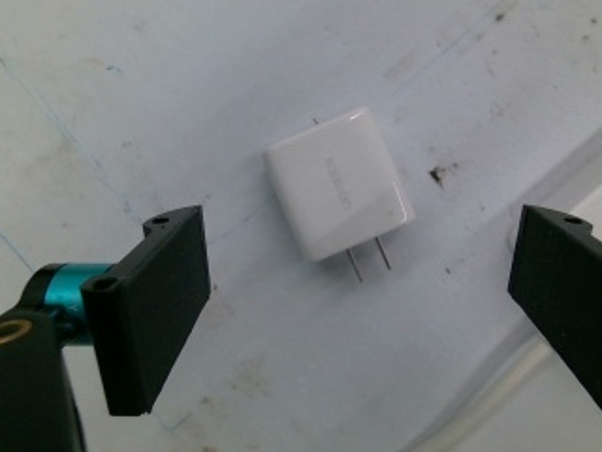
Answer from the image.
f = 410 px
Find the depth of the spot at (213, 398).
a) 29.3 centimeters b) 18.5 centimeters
b
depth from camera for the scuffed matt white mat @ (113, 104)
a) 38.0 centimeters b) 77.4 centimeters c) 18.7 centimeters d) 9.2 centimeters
c
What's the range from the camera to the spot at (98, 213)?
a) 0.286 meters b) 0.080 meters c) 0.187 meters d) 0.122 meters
c
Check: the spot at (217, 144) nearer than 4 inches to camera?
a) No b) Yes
a
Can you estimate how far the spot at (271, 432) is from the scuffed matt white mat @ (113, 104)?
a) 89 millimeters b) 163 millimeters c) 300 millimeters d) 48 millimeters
b
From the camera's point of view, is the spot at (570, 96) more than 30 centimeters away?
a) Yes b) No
b
